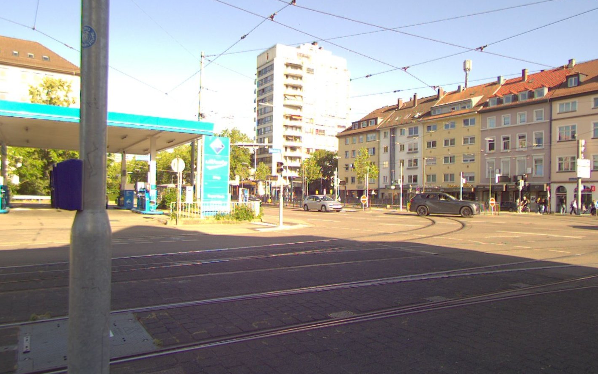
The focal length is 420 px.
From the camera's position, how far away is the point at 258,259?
832 centimetres

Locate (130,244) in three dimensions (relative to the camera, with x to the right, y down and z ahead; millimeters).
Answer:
(-4281, 1418, 10331)

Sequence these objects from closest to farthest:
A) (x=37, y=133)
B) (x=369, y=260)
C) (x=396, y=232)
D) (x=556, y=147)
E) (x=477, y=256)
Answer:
(x=369, y=260) < (x=477, y=256) < (x=396, y=232) < (x=37, y=133) < (x=556, y=147)

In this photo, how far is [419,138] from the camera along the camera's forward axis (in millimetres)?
74413

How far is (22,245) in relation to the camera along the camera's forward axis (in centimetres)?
1019

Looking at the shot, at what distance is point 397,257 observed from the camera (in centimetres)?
903

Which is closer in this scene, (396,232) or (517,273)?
(517,273)

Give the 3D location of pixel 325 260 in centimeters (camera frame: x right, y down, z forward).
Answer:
(51, 143, 846)

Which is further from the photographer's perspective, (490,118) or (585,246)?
(490,118)

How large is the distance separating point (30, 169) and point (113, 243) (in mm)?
39763

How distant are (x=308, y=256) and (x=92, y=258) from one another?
4.34 metres

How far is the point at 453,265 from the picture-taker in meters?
8.16

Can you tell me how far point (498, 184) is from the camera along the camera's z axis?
61.0 m

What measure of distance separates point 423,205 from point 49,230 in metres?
24.2

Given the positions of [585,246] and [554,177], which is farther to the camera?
[554,177]

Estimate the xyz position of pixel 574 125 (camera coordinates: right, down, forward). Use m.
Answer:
(34.46, -7.39, 54.66)

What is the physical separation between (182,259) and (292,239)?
411 centimetres

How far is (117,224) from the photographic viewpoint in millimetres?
15921

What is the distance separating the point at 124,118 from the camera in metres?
21.2

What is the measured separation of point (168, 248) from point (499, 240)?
9476 mm

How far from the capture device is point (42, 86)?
49469 mm

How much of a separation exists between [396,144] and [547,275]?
73288 millimetres

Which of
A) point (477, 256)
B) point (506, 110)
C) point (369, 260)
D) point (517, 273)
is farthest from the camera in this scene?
point (506, 110)
